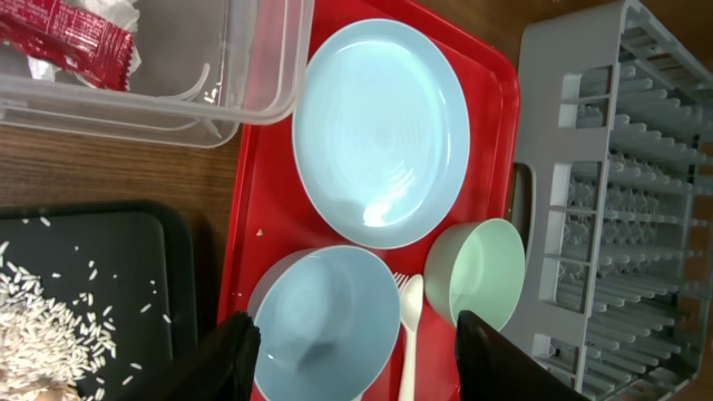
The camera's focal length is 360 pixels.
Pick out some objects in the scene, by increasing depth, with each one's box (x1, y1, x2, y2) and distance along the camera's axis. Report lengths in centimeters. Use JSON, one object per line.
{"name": "red snack wrapper", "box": [0, 0, 134, 91], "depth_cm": 14.7}
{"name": "white rice pile", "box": [0, 262, 116, 401], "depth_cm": 19.5}
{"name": "black tray", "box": [0, 202, 197, 401], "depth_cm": 21.8}
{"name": "clear plastic container", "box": [0, 0, 314, 147], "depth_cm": 22.9}
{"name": "red tray", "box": [218, 0, 520, 401], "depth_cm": 26.6}
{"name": "light blue bowl", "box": [248, 246, 400, 401], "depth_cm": 29.5}
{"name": "light blue plate", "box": [293, 19, 470, 248], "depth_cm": 31.2}
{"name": "white plastic fork", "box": [394, 273, 423, 401], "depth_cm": 34.5}
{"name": "gray dish rack", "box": [502, 0, 713, 400], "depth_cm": 39.6}
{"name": "green cup", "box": [424, 219, 526, 331], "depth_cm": 40.1}

